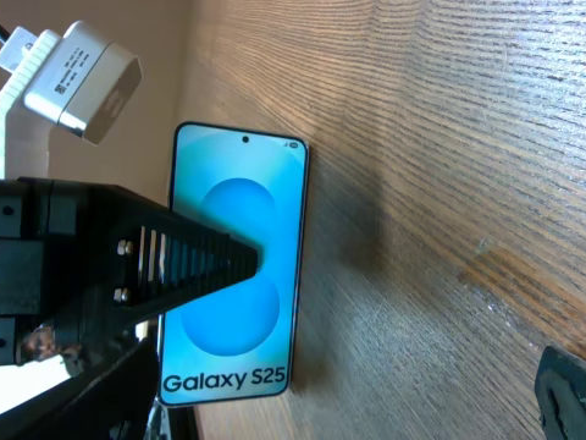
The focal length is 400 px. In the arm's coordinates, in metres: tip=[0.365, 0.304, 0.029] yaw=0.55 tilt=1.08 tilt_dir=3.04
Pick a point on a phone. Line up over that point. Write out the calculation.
Phone: at (239, 166)
Where the gripper would land: (469, 346)
Error right in the image ≈ -0.111 m
Error up in the image ≈ 0.074 m
Image right, in the arm's axes = (cos(yaw), sin(yaw)) = (cos(0.55), sin(0.55)) = (0.853, 0.523)
Image up, in the arm's axes = (-sin(yaw), cos(yaw)) = (-0.523, 0.853)
Move = error right × image right + error up × image up = -0.111 × (0.853, 0.523) + 0.074 × (-0.523, 0.853) = (-0.133, 0.005) m
Goal = tip + move = (0.365, 0.304) + (-0.133, 0.005) = (0.232, 0.309) m
Distance to move = √((-0.133)² + 0.005²) = 0.133 m
Lined up already (within 0.02 m)? 0.133 ≥ 0.02, so no
